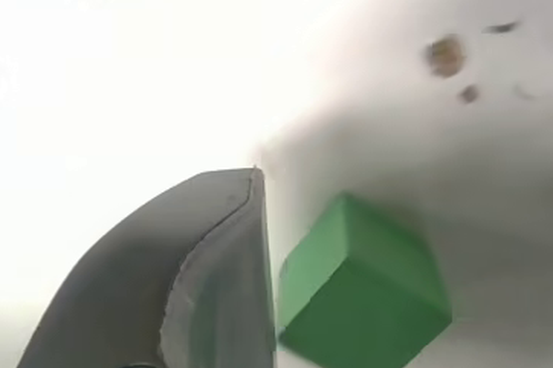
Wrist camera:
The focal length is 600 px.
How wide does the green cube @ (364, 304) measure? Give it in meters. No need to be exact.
0.05
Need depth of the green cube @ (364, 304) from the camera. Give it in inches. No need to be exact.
7
